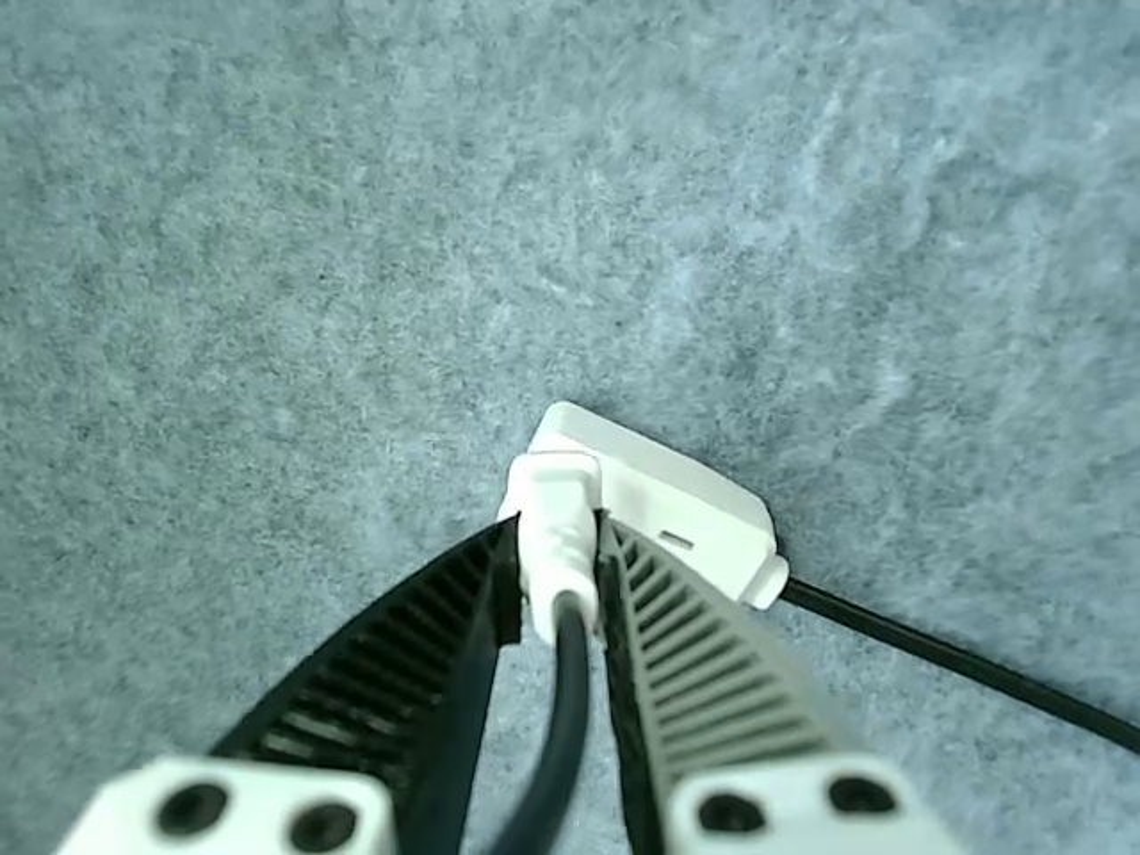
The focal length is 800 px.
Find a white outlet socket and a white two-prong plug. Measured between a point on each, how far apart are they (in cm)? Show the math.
White outlet socket: at (675, 508), depth ≈ 14.5 cm
White two-prong plug: at (554, 508), depth ≈ 12.7 cm
Gap in the image plane ≈ 2.2 cm
Depth gap = 14.5 − 12.7 = 1.8 cm
Straight-line distance = √(gap in the image plane² + depth gap²) = √(2.2² + 1.8²) = 2.8 cm
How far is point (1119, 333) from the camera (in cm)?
14.2
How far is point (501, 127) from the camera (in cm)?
14.5
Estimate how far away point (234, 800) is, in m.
0.072
